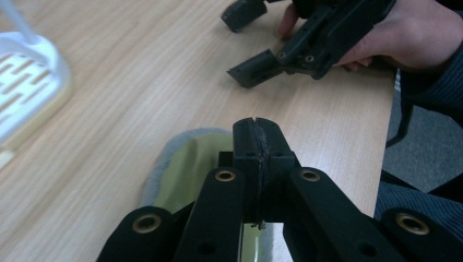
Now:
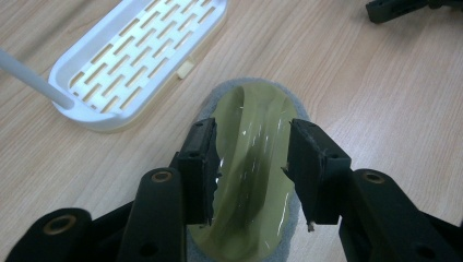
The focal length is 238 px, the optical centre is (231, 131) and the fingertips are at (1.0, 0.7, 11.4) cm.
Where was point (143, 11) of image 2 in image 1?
out of view
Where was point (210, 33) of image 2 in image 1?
[40, 113]
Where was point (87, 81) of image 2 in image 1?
out of view
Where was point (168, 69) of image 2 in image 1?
out of view
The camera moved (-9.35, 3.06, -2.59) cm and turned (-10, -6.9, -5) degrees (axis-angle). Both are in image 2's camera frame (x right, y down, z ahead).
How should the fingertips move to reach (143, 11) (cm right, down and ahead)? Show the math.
In image 1: out of view, so can't triangulate
Depth: about 20.1 cm
Right of the camera = (x - centre x) * depth / focal length = (143 - 231) * 20.1 / 238 = -7.4 cm
Down from the camera = (y - centre y) * depth / focal length = (11 - 131) * 20.1 / 238 = -10.1 cm
From the fingertips = (right, down, depth) - fingertips = (-7.4, -10.1, 20.1) - (1.0, 0.7, 11.4) = (-8.4, -10.8, 8.7) cm
If I closed now, would that point be between the fingertips? no
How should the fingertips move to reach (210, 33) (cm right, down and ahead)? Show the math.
In image 1: (40, 113)
Lens distortion: small
Without the rotation = (40, 113) rotated by (10, 6.9, 5) degrees = (82, 59)
Disparity in x = 82 - 210 = -128 px
Pixels from centre = 82 - 231 = -149 px
Depth = (focal length * move right - pixels from centre * move ahead) / disparity = (238 * (-9.35) - (-149) * (-2.59)) / (-128) = (-2225.3 - 385.91) / (-128) = -2611.21 / (-128) = 20.4 cm
Right of the camera = (x - centre x) * depth / focal length = (210 - 231) * 20.4 / 238 = -1.8 cm
Down from the camera = (y - centre y) * depth / focal length = (33 - 131) * 20.4 / 238 = -8.4 cm
From the fingertips = (right, down, depth) - fingertips = (-1.8, -8.4, 20.4) - (1.0, 0.7, 11.4) = (-2.8, -9.1, 9.0) cm
If I closed now, would that point be between the fingertips? no
